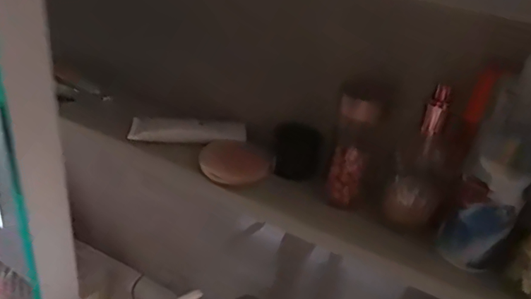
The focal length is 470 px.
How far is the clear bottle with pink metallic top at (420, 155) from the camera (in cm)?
41.8
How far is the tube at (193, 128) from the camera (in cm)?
51.2
